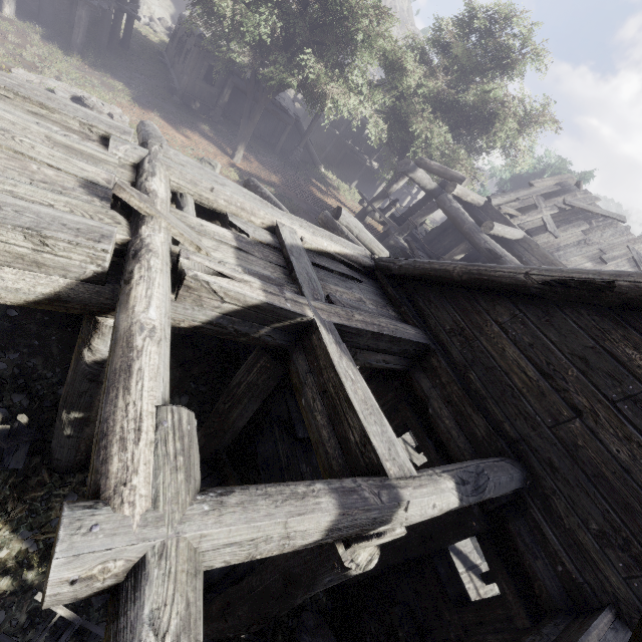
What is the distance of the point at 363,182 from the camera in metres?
31.3

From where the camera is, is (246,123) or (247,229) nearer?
(247,229)

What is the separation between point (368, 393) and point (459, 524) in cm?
277

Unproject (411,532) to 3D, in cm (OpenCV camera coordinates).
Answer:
(145, 338, 514)

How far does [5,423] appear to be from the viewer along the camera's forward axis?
4863 mm

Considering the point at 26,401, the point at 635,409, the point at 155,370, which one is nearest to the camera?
the point at 155,370

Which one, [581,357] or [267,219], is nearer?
[581,357]

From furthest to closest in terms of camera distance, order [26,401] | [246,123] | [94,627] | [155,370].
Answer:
[246,123], [26,401], [94,627], [155,370]

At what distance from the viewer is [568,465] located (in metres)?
3.81

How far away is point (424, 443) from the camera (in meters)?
5.23

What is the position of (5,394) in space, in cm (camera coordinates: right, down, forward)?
(-494, 115, 503)

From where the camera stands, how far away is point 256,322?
3.82 m

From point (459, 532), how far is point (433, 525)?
410mm

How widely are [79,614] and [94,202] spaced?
16.8ft

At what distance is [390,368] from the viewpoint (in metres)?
5.47

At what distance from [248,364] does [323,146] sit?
111ft

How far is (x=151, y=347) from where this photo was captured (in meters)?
2.24

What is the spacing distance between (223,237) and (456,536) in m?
5.31

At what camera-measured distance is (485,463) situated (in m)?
3.68

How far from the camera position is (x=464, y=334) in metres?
5.18

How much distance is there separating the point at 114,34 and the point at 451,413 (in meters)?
25.4

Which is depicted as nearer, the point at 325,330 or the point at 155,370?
the point at 155,370

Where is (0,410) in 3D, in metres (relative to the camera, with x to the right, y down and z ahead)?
(-4.87, 1.36, 4.88)
